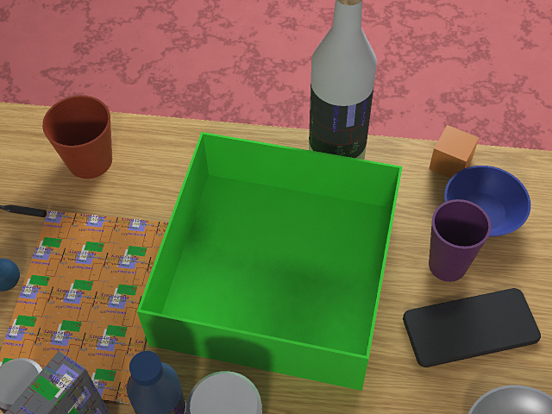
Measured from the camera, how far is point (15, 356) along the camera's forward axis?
927 mm

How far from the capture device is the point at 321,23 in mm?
2487

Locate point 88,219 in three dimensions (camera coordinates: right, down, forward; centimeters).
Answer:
(-24.0, 1.6, 103.1)

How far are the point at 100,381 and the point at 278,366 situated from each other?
20.1cm

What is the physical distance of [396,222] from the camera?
40.67 inches

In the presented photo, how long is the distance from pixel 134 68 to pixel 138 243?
147.7 centimetres

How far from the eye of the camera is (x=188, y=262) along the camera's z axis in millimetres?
1001

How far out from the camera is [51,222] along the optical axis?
1029mm

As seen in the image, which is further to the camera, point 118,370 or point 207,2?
point 207,2

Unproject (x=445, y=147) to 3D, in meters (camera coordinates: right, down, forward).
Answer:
(0.220, -0.077, 1.043)

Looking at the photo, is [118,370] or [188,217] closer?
[118,370]

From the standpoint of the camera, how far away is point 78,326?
0.947 metres

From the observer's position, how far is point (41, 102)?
91.50 inches

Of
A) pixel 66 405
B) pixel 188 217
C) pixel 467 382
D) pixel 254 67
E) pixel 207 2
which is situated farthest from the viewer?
pixel 207 2

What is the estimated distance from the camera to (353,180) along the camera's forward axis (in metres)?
1.013

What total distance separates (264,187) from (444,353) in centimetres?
31.7

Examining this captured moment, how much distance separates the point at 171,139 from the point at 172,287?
0.768 feet
